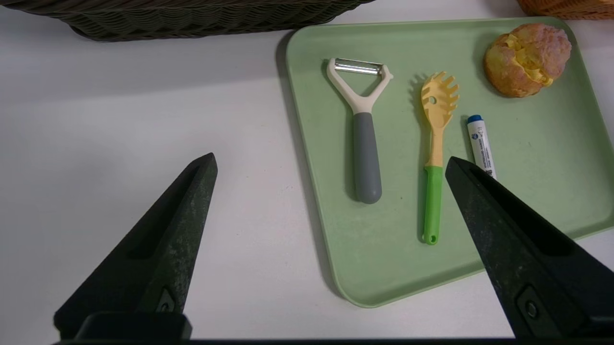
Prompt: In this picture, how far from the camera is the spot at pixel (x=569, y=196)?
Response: 358 mm.

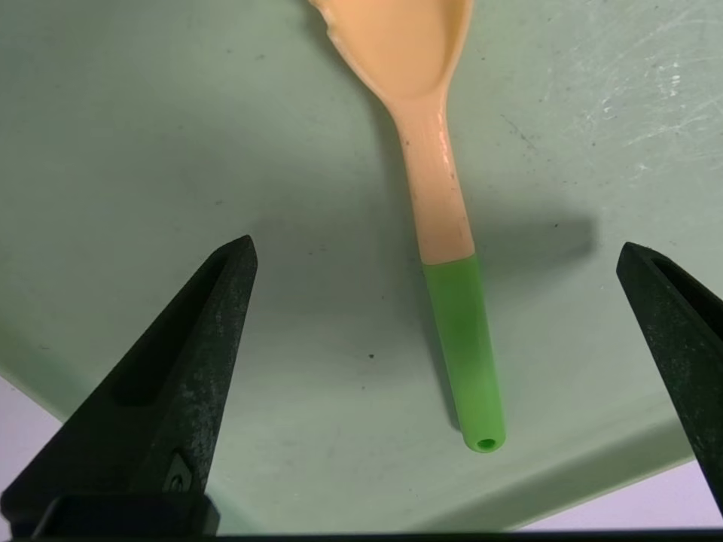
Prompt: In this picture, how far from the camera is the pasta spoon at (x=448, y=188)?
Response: 115 mm.

